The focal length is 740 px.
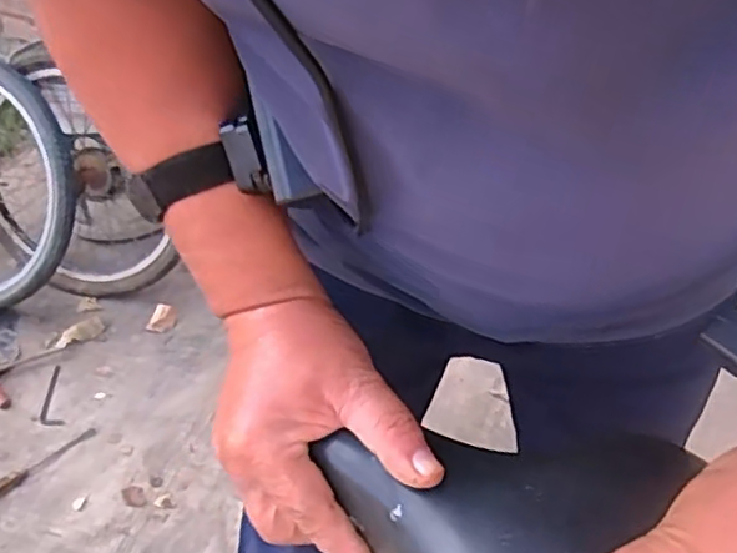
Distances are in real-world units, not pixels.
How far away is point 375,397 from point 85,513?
0.97 meters

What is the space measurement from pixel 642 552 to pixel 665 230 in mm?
129

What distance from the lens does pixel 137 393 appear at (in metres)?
1.33

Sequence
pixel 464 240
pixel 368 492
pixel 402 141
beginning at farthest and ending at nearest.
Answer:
1. pixel 368 492
2. pixel 464 240
3. pixel 402 141

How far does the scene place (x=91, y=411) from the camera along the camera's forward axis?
52.37 inches

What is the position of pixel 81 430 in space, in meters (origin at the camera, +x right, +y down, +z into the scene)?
(-0.465, 0.251, 1.281)

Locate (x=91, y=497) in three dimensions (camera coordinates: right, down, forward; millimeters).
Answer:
(-416, 335, 1188)

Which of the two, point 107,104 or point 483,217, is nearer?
point 483,217

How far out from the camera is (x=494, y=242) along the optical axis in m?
0.28

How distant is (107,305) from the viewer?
153.0cm

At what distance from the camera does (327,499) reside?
0.35m

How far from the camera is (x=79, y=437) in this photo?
1.27 m

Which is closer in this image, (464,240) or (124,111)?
(464,240)

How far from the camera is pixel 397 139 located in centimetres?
25.7

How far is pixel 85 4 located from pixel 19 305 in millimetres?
1300

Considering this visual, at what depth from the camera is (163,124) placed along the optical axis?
35.2cm

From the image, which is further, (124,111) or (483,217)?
(124,111)

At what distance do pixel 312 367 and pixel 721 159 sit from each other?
0.22m

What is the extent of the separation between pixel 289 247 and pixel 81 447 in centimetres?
101.5

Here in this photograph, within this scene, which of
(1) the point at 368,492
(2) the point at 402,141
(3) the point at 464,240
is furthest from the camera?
(1) the point at 368,492

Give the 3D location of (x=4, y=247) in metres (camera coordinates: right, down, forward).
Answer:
(-0.709, -0.059, 1.537)

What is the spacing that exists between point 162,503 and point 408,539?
0.94m

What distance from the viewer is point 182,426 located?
4.223 ft
